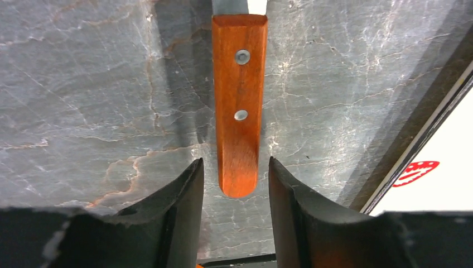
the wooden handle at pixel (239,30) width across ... 2.1 cm
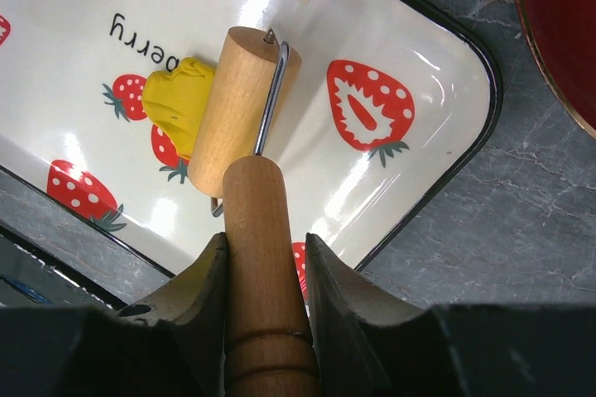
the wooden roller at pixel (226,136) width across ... 3.0 cm
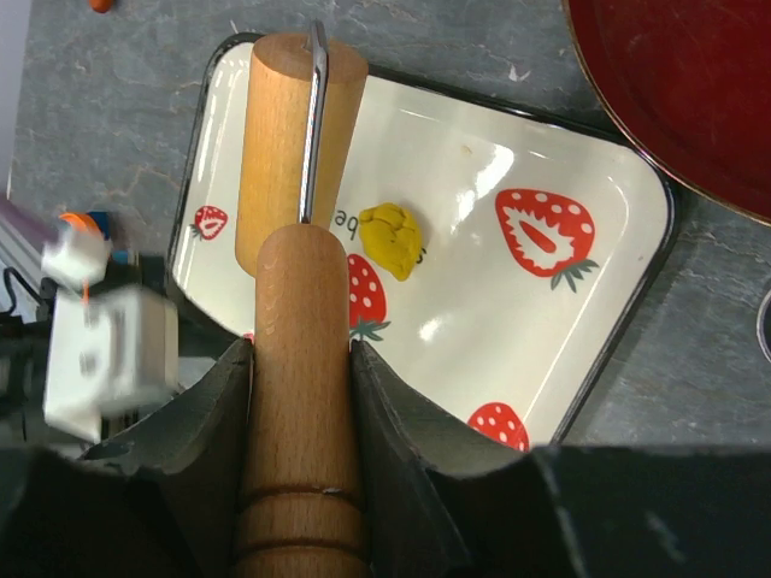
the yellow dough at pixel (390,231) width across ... 3.6 cm
